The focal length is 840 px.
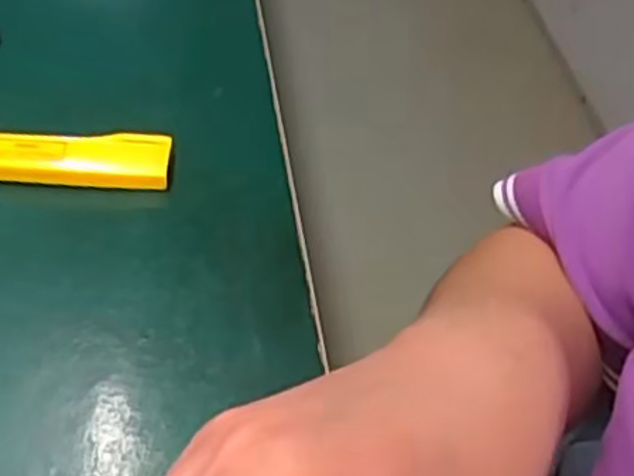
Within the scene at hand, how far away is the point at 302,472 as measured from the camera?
17.4 centimetres

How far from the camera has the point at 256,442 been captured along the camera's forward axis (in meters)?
0.184

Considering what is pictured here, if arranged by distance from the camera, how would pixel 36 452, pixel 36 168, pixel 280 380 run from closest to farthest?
pixel 36 452, pixel 280 380, pixel 36 168

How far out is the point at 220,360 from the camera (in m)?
0.268

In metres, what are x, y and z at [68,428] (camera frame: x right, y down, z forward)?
(-0.075, 0.057, 0.247)

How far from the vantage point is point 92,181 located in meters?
0.302

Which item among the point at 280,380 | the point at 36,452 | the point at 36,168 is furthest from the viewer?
the point at 36,168

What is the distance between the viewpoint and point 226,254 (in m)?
0.293

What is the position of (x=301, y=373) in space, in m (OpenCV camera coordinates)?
(-0.005, 0.044, 0.271)

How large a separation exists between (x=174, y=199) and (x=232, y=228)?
25mm

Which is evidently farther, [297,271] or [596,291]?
[596,291]

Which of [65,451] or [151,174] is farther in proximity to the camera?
[151,174]

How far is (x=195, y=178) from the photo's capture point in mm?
310

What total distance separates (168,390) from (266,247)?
0.064 metres

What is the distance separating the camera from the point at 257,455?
17.9 centimetres

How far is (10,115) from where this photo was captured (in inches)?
27.86

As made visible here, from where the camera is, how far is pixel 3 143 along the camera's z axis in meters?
0.301

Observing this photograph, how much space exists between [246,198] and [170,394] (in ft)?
0.274

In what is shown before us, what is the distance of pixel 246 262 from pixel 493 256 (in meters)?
0.114

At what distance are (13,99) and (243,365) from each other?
0.514 m

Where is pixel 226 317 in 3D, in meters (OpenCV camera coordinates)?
(-0.030, 0.026, 0.278)

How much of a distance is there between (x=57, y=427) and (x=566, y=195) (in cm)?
21.8
